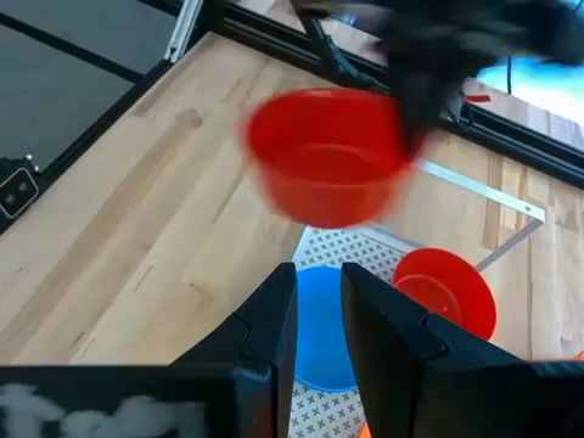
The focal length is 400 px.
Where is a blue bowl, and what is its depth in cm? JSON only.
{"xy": [323, 363], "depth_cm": 39.3}
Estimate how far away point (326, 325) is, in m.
0.42
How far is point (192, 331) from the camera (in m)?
0.40
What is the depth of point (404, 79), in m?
0.24
